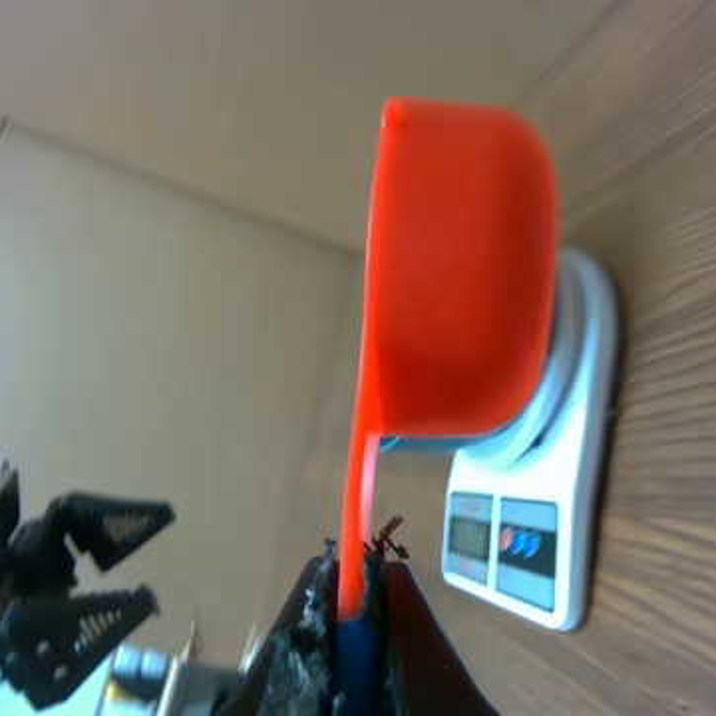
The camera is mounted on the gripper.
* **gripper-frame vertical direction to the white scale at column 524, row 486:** down
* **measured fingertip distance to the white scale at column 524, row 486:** 28.9 centimeters
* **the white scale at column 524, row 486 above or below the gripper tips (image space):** above
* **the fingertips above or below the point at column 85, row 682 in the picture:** above
